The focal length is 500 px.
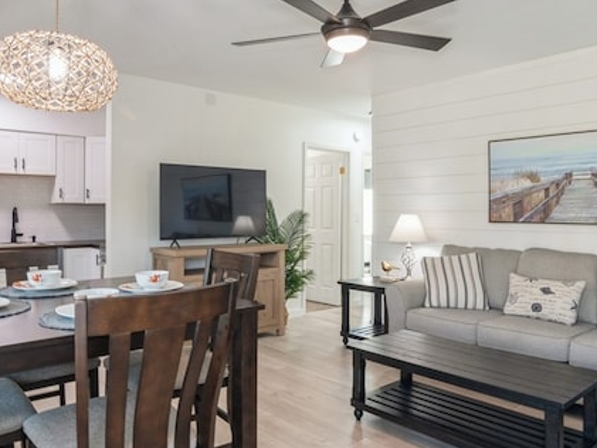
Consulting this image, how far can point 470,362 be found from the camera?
2868 millimetres

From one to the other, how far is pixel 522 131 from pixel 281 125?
8.48 feet

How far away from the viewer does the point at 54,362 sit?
1570 mm

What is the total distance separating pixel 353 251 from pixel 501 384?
4216 millimetres

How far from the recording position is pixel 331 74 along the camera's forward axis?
15.0 ft

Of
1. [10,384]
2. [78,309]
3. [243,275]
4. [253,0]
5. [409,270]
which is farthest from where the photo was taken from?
[409,270]

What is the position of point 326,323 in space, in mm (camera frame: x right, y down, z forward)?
(313, 1115, 5676)

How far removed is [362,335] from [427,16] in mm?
2769

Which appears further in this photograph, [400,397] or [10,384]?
[400,397]

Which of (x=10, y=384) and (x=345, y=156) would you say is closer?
(x=10, y=384)

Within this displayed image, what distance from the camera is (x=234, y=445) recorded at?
2.02 meters

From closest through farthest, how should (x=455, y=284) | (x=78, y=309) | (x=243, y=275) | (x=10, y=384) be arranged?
(x=78, y=309)
(x=10, y=384)
(x=243, y=275)
(x=455, y=284)

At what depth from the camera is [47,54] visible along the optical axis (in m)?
2.11

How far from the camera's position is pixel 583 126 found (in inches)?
156

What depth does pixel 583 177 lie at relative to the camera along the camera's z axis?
3954 mm

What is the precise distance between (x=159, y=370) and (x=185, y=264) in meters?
3.48

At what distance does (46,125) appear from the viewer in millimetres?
5350

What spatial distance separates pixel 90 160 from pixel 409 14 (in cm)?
431

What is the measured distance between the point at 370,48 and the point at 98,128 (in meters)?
3.45

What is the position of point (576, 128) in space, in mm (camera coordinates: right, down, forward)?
(2176, -754, 3988)

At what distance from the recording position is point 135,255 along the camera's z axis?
183 inches

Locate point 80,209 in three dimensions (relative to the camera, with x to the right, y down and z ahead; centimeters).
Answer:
(-260, -18, 588)

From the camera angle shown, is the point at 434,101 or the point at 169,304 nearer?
the point at 169,304
